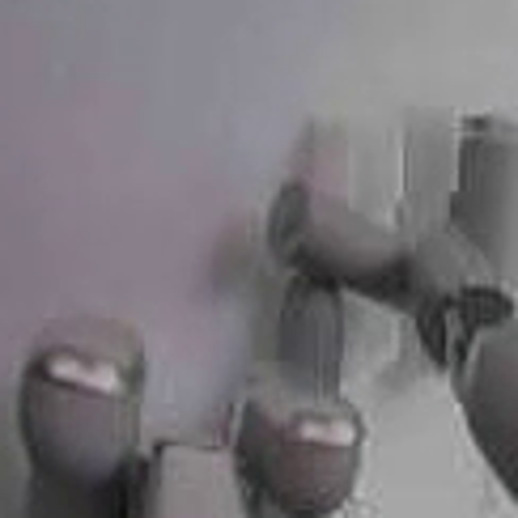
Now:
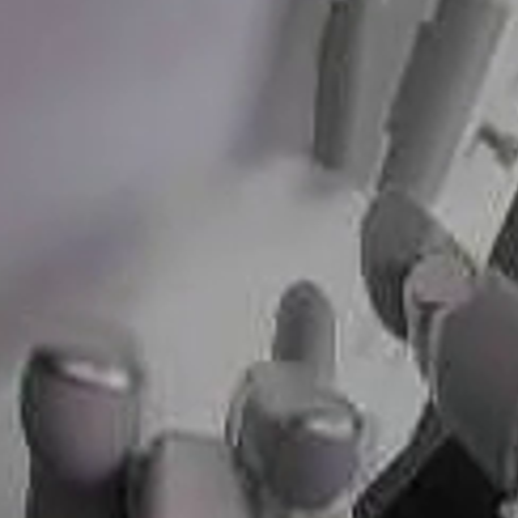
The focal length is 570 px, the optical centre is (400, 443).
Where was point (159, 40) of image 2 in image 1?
[182, 336]
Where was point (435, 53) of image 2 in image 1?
[470, 219]
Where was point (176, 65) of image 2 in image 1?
[207, 350]
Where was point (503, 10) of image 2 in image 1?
out of view
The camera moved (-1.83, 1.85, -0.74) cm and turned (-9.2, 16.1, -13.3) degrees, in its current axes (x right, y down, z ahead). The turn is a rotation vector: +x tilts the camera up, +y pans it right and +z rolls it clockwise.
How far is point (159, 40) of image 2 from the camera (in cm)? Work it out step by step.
Same point in image 1: (182, 336)
Lens distortion: too large to triangulate
Estimated depth ~ 10.1 cm
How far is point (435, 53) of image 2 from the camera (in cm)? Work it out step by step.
Same point in image 1: (470, 219)
Lens distortion: too large to triangulate
Estimated depth ~ 14.9 cm
